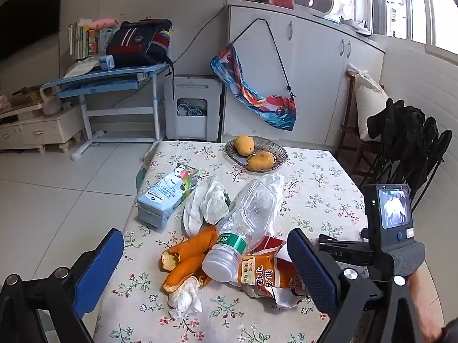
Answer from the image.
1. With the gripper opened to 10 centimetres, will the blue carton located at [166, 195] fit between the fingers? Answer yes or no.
Yes.
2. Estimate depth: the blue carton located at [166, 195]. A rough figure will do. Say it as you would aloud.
Twenty-nine centimetres.
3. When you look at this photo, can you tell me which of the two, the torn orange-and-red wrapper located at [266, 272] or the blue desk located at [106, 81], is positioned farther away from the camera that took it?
The blue desk.
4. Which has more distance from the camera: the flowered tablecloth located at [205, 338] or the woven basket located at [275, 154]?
The woven basket.
